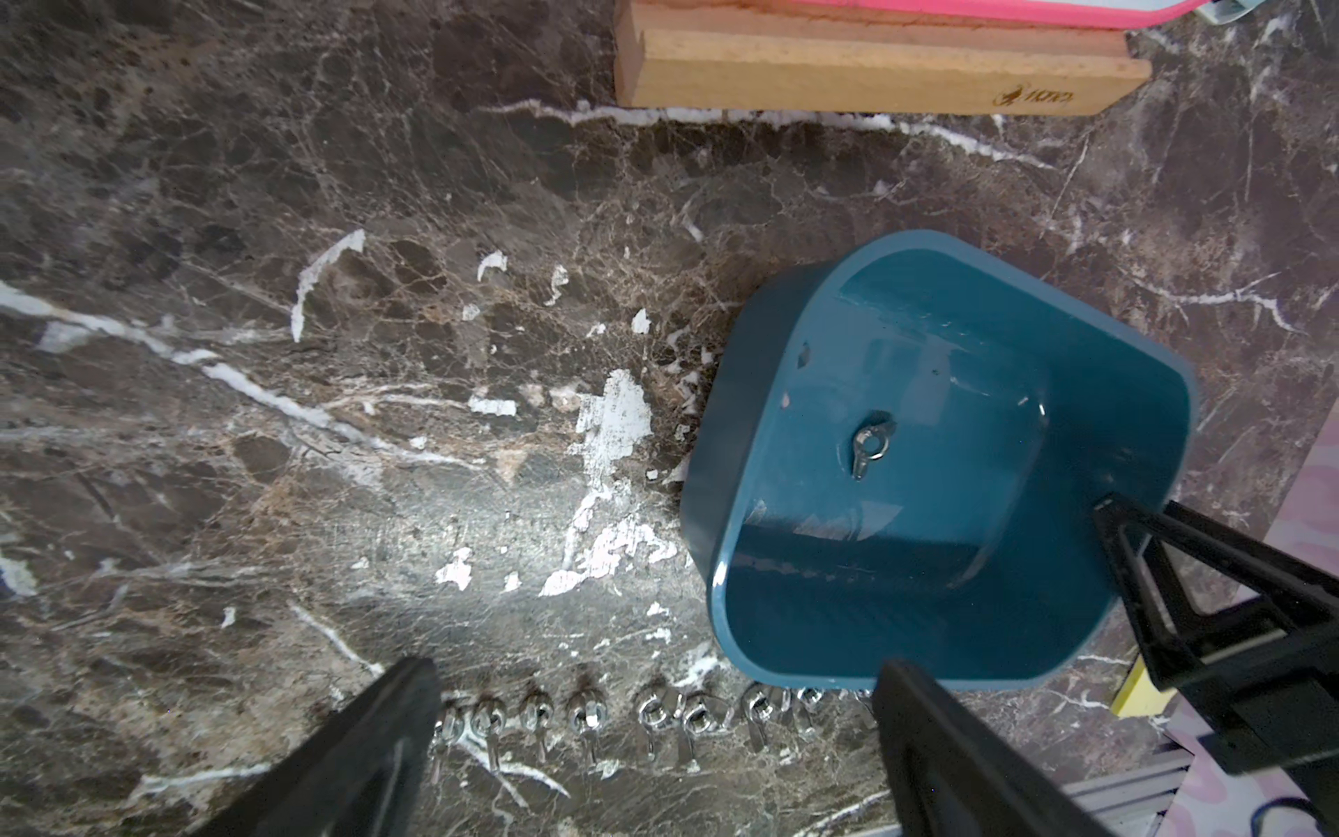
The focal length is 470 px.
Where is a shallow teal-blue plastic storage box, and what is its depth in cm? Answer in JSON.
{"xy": [941, 562], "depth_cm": 28.9}
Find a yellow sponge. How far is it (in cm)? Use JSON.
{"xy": [1137, 702], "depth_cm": 42.4}
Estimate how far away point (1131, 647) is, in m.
0.41
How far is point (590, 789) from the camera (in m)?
0.26
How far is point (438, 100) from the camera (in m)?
0.16
